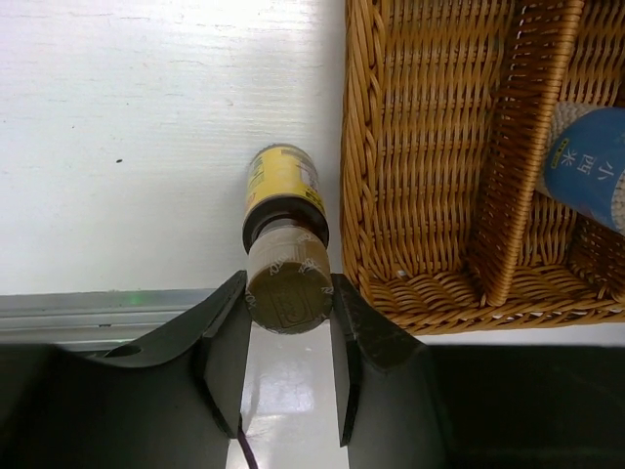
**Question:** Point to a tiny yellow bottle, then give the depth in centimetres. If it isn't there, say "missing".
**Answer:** (281, 181), 17.3 cm

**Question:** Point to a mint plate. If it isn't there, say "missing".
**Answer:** missing

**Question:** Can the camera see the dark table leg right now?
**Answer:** No

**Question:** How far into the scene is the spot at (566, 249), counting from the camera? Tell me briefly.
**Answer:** 29.1 cm, roughly.

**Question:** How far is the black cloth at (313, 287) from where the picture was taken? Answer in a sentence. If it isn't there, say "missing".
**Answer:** missing

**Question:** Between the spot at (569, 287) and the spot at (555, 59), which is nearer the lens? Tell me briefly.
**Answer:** The spot at (555, 59), it seems.

